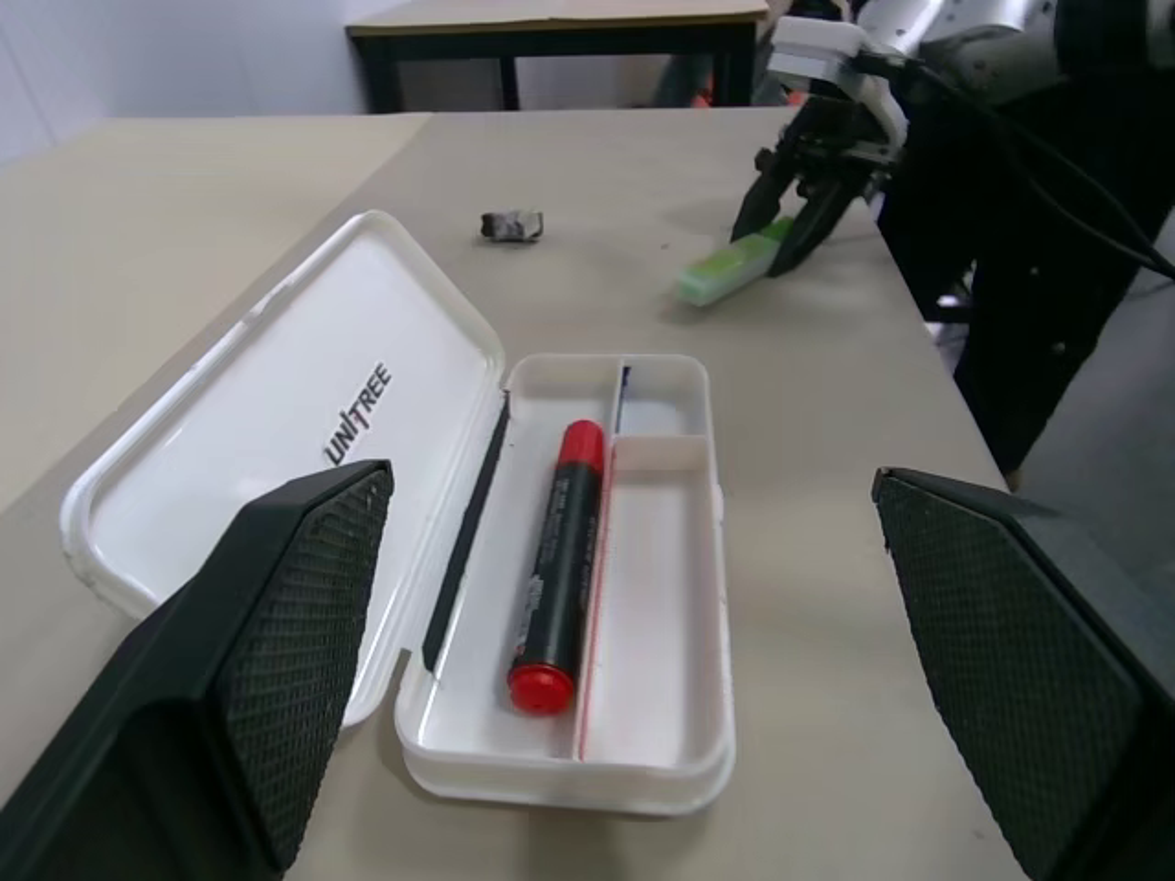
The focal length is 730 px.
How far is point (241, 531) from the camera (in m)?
0.073
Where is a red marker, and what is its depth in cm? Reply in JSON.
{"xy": [544, 669], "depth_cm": 17.5}
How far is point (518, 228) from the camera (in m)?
0.434
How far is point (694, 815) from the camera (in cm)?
16.4
